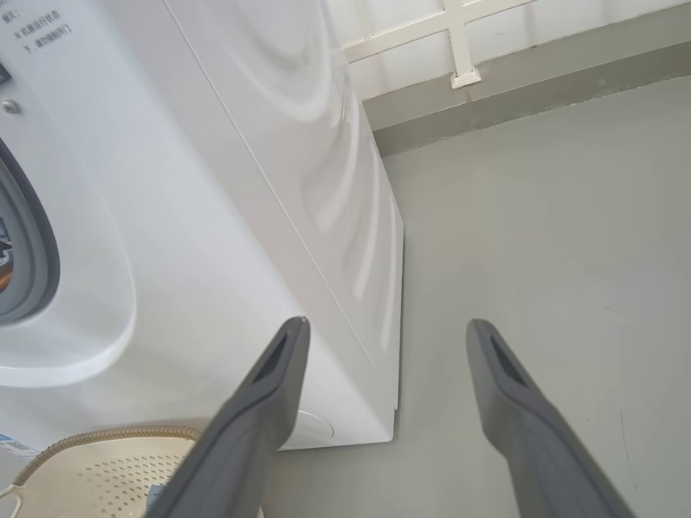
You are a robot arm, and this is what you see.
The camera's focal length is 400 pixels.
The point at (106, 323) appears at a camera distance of 35.3 cm.
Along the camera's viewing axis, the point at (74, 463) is 47.5 cm out.
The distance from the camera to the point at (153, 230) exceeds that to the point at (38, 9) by 7.7 cm.
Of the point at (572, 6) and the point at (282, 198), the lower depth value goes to the point at (282, 198).
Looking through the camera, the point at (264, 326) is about 30.7 cm away.
